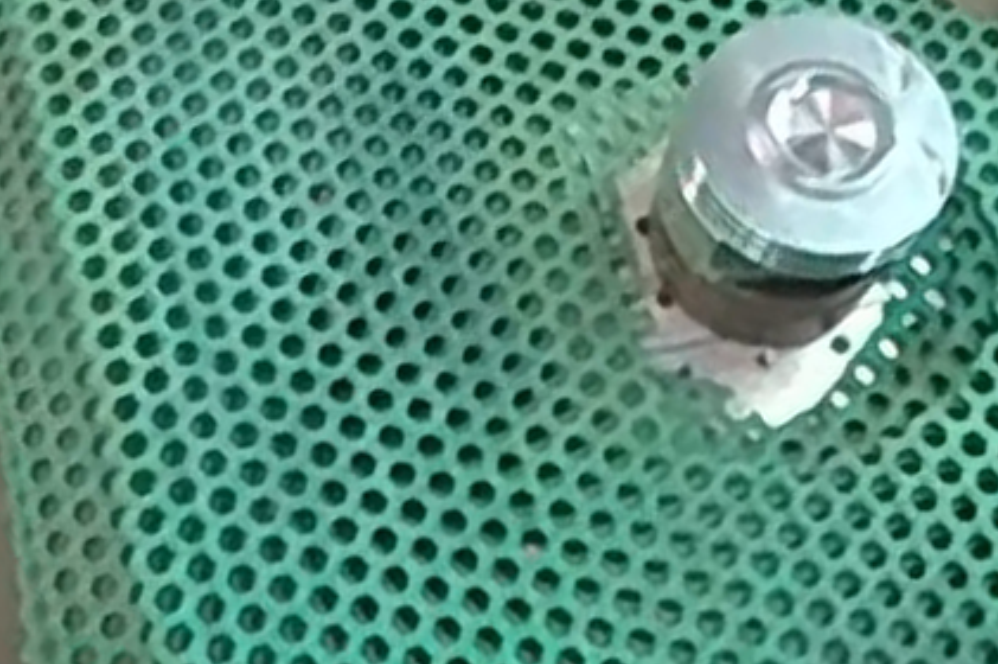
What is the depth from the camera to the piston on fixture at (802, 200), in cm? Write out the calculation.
Opposite edges: (798, 13), (798, 348)
Physical span across the view ≈ 9.9 cm
Apparent span = 348 - 13 = 335 px
Focal length ≈ 1760 px
Depth = focal length * physical span / apparent span = 1760 * 9.9 / 335 = 52.0 cm
